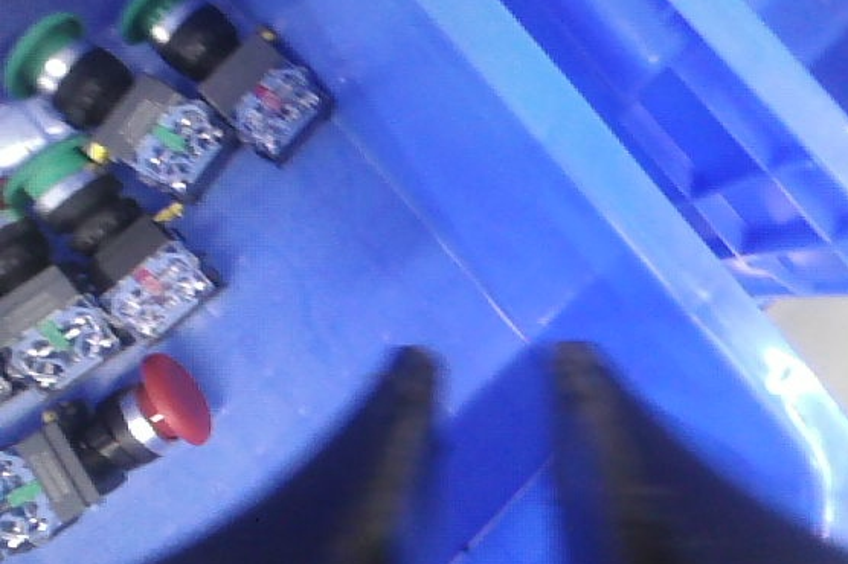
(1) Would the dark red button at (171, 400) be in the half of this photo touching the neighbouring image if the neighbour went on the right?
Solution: No.
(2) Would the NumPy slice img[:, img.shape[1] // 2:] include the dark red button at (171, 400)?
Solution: No.
